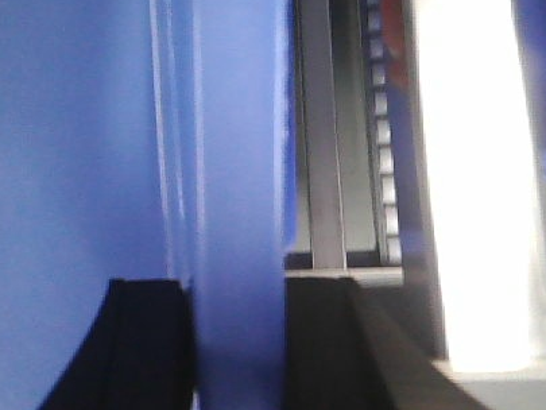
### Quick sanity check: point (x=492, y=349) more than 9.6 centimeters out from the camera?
yes

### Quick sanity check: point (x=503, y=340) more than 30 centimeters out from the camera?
no

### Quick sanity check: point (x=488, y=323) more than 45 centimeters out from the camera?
no

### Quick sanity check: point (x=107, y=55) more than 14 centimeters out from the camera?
yes

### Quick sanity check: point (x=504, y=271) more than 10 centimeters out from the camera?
yes

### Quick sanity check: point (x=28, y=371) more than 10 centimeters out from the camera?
yes

